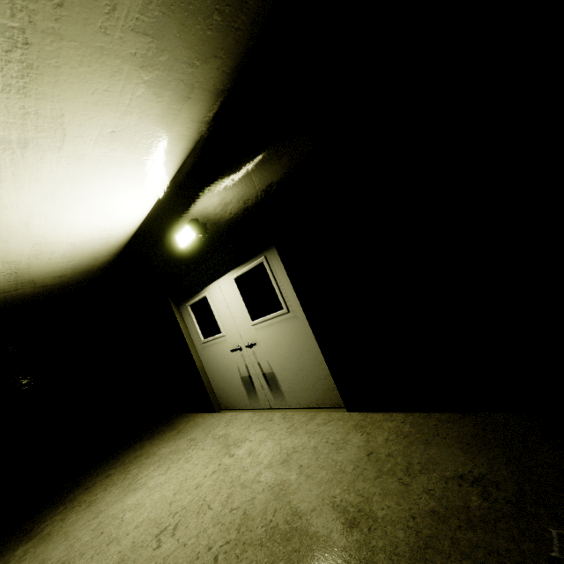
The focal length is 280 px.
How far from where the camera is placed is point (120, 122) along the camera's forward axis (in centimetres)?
248

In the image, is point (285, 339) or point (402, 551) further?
point (285, 339)

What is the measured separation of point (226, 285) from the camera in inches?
170

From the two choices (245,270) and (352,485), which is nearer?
(352,485)

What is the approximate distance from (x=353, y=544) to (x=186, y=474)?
2.48m

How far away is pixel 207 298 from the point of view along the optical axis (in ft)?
15.4

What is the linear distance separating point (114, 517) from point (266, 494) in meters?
2.05

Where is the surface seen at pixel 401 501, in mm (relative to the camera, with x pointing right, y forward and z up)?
(772, 1824, -1422)

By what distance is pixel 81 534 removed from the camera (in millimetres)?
3109

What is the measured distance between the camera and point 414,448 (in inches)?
88.1

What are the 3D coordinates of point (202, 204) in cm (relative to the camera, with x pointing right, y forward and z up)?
(-113, 400, 111)

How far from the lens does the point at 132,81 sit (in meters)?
2.16

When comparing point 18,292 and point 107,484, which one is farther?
point 18,292

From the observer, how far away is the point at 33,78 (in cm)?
185

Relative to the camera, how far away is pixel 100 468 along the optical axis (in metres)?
5.02

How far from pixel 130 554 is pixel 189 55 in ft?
13.6

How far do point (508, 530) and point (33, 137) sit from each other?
13.2 ft

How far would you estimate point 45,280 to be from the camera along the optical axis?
202 inches

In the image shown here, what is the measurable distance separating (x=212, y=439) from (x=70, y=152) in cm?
393

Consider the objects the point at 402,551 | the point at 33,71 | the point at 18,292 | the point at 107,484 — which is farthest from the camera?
the point at 18,292

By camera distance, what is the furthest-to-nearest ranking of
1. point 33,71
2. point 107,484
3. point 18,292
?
1. point 18,292
2. point 107,484
3. point 33,71

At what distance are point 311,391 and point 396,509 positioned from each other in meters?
1.93

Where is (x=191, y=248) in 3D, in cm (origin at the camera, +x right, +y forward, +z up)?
(-142, 445, 53)
